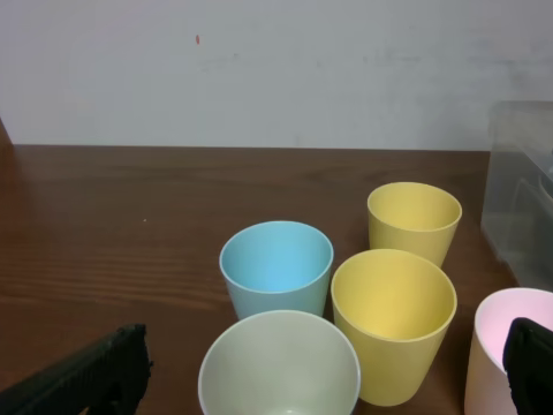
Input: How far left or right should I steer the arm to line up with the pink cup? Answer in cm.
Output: right: 13.7
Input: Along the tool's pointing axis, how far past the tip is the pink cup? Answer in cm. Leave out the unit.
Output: 10.5
